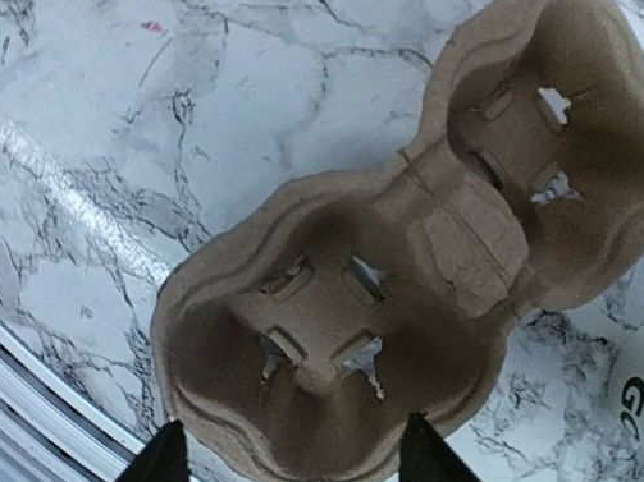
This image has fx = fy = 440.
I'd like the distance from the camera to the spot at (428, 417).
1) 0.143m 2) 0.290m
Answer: 1) 0.143m
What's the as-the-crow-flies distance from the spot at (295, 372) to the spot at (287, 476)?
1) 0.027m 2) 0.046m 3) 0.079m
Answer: 2) 0.046m
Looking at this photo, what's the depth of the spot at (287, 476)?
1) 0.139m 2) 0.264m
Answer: 1) 0.139m
